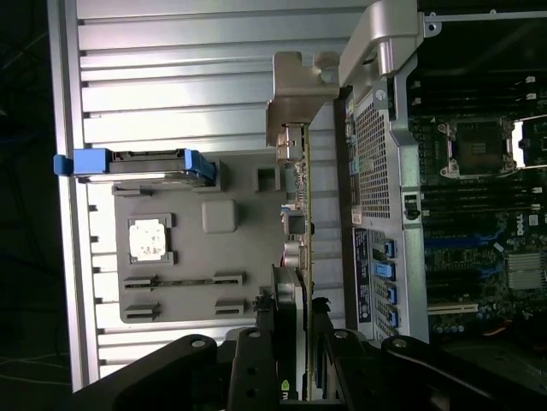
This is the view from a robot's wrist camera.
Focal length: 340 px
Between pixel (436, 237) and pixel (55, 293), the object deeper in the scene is pixel (55, 293).
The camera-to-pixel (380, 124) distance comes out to 12.0 inches.
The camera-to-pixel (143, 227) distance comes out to 16.2 inches.
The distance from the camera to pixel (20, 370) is 50.5 inches.
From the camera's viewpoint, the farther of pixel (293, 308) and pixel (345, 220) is pixel (345, 220).
